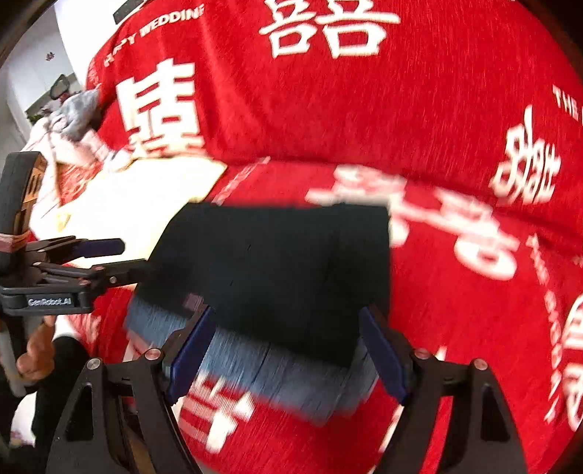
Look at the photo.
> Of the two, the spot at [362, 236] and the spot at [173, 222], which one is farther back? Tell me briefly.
The spot at [173, 222] is farther.
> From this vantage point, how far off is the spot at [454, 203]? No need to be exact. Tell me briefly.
About 31 centimetres from the camera.
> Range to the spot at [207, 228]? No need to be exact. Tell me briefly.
Around 25 centimetres.
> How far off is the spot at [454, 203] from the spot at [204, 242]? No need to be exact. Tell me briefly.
roughly 39 centimetres
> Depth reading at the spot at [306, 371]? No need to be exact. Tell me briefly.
That's 13 centimetres.
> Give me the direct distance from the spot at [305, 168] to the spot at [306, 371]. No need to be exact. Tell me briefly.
~37 centimetres
